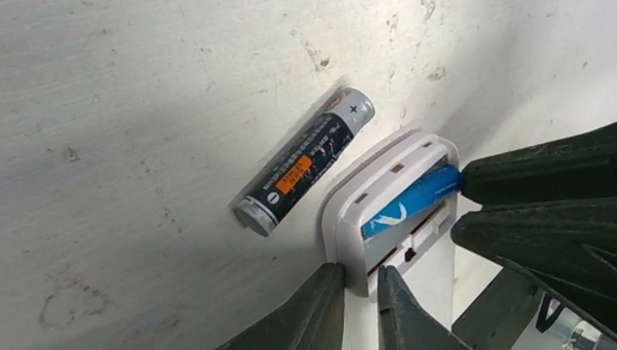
[INFO] measured distance the surface at (472, 294) to the surface at (439, 192): 5.8 inches
[INFO] the surface at (528, 228) z-depth: 5.4 inches
[INFO] measured depth of the surface at (439, 192): 6.3 inches
